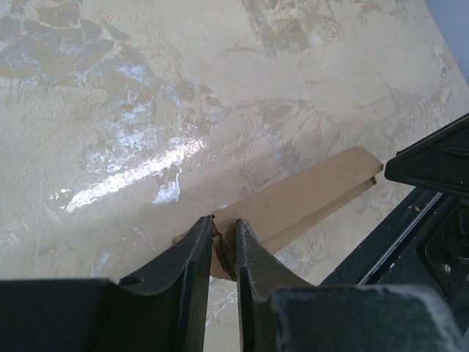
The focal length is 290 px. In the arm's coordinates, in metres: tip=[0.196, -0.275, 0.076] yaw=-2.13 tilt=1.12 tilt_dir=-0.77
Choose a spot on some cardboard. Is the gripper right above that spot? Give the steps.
Cardboard: at (287, 208)
Where the gripper would land: (223, 225)
Gap right in the picture ≈ 0.039 m
Gap up in the picture ≈ 0.010 m
Picture right, in the arm's axes = (cos(yaw), sin(yaw)) = (cos(-2.13), sin(-2.13)) = (-0.531, -0.848)
Picture up, in the arm's axes = (-sin(yaw), cos(yaw)) = (0.848, -0.531)
Move = gap right × picture right + gap up × picture up = 0.039 × (-0.531, -0.848) + 0.010 × (0.848, -0.531) = (-0.012, -0.038) m
New position = tip + move = (0.196, -0.275) + (-0.012, -0.038) = (0.184, -0.313) m
Distance to move = √((-0.012)² + (-0.038)²) = 0.040 m
Lined up (within 0.02 m)? 0.040 ≥ 0.02, so no
